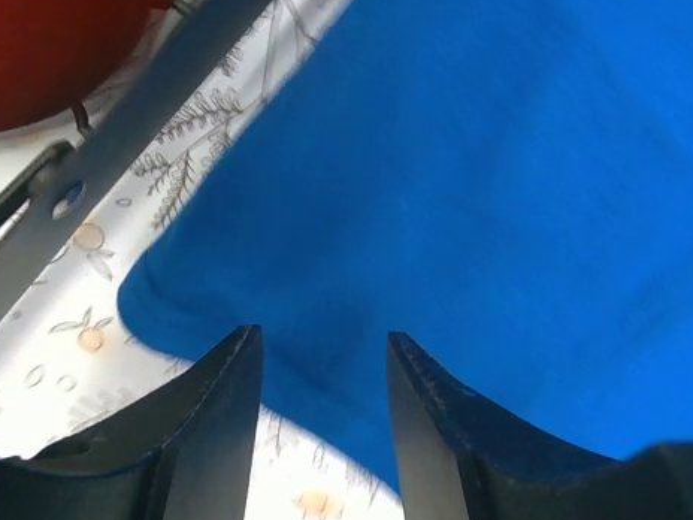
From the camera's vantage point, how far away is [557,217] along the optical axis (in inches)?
6.18

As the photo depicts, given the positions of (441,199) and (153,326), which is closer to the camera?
(441,199)

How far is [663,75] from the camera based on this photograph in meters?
0.141

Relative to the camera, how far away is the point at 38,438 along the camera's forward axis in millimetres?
208

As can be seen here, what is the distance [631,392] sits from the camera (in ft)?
0.588

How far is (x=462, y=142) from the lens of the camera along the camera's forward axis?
151 millimetres

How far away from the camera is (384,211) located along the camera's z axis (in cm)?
16.2

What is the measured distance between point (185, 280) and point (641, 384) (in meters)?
0.140

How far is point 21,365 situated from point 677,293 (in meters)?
0.207

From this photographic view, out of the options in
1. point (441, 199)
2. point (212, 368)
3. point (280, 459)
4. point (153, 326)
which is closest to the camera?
point (212, 368)

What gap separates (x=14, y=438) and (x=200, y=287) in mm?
104

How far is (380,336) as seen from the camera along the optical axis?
17.8cm

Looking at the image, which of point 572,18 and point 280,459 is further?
point 280,459

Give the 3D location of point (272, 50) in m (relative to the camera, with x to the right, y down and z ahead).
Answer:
(-0.019, -0.053, 0.149)

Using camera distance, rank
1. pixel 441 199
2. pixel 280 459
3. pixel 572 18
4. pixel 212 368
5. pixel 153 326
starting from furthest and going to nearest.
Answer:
1. pixel 280 459
2. pixel 153 326
3. pixel 441 199
4. pixel 572 18
5. pixel 212 368

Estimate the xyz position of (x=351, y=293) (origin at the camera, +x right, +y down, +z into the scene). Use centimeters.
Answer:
(0.1, 1.0, 17.4)

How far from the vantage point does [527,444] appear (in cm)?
7.6

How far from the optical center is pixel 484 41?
0.464ft

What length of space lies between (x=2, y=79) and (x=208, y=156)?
6.9 centimetres

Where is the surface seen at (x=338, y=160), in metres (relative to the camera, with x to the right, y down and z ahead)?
(-0.002, -0.027, 0.158)

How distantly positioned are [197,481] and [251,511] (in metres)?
0.151

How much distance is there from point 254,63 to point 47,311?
0.105 metres
